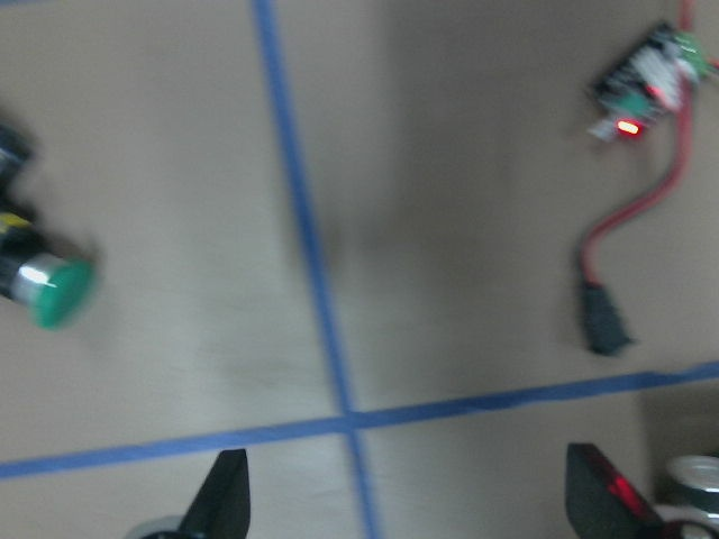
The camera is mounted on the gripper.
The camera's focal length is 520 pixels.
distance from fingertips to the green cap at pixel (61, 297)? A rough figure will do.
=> ~19 cm
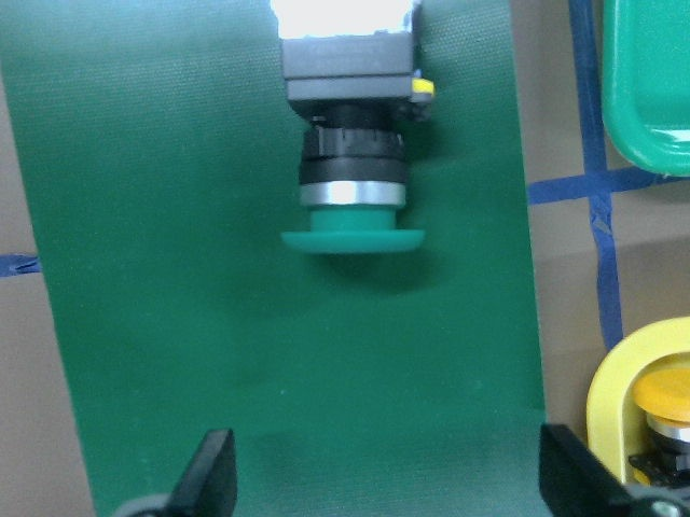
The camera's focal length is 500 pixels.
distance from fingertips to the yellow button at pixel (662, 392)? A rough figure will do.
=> ~13 cm
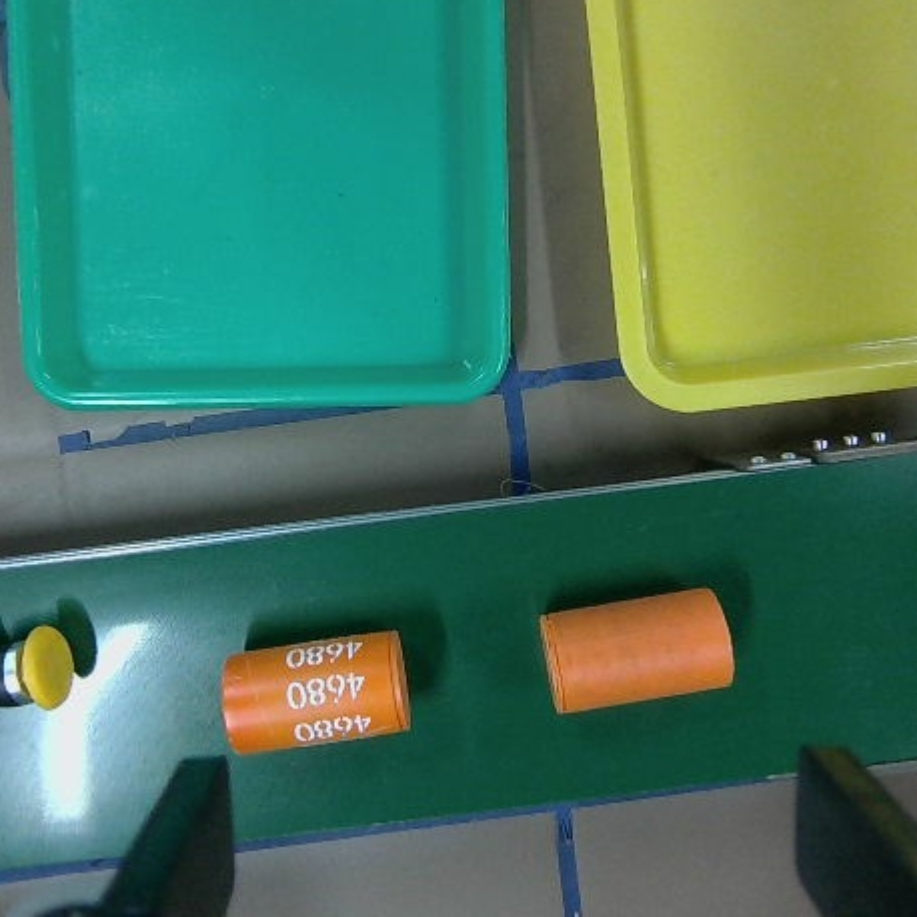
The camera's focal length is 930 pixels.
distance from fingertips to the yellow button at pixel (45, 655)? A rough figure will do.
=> ~35 cm
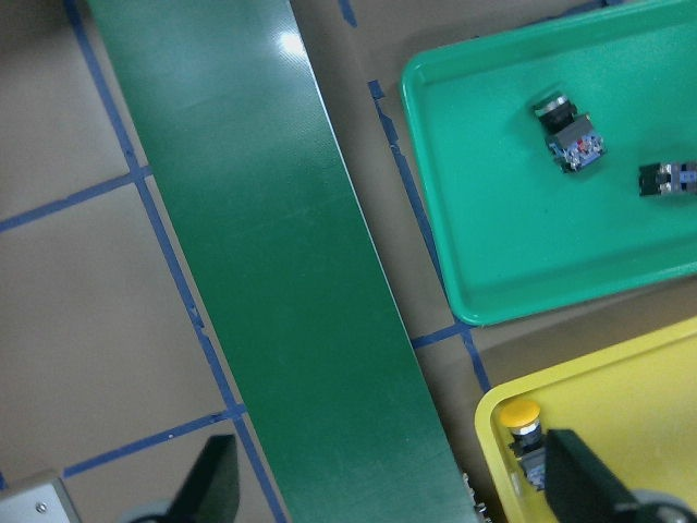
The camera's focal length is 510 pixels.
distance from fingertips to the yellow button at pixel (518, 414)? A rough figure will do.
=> ~35 cm
